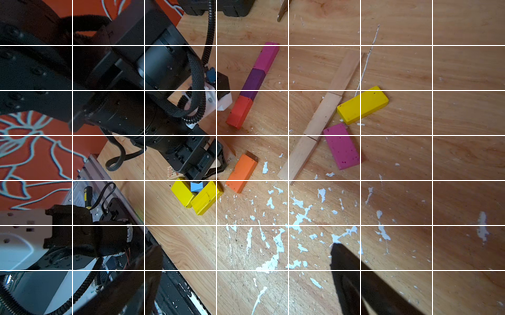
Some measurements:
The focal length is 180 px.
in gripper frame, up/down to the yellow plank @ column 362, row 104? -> I'd say 3.2 cm up.
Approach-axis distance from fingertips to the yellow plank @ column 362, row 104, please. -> 20.3 cm from the fingertips.
